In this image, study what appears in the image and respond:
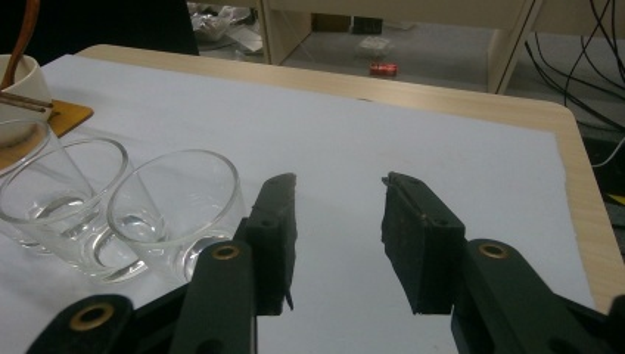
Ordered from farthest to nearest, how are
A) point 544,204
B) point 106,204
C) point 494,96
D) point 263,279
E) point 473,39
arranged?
point 473,39
point 494,96
point 544,204
point 106,204
point 263,279

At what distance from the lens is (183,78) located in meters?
0.453

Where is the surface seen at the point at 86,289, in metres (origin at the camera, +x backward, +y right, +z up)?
(-0.235, -0.167, -0.083)

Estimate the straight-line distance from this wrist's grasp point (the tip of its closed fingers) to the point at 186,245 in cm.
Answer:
9.3

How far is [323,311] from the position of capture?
215 mm

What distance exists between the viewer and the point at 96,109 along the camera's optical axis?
0.408m

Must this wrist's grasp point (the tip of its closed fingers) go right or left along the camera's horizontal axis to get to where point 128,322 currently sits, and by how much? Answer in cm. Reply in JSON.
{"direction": "left", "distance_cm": 4.0}

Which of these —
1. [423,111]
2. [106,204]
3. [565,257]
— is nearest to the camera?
[106,204]

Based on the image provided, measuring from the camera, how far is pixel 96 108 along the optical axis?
41.2 cm

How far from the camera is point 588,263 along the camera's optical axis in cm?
24.8

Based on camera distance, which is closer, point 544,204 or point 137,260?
point 137,260

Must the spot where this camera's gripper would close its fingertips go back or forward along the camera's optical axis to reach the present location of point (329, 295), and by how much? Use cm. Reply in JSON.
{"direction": "forward", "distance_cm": 11.0}

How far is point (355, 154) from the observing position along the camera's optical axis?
12.68 inches

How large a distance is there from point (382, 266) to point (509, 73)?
5.213 ft

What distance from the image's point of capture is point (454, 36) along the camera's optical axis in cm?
210.4

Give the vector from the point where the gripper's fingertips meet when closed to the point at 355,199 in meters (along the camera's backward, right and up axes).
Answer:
(-0.169, 0.029, -0.013)

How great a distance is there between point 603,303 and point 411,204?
245 mm

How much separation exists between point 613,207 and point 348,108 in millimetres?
1234

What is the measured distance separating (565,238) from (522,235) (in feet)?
0.102

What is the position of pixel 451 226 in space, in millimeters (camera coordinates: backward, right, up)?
(-71, 31, -11)

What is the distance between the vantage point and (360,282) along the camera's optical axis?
0.749 feet

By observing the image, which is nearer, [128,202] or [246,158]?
[128,202]

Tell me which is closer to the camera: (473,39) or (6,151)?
(6,151)

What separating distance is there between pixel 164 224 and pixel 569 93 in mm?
1963

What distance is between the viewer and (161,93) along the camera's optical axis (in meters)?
0.428

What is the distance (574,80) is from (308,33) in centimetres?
155.6

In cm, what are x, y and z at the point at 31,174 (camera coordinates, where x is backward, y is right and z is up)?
(-21.0, -18.6, 0.2)
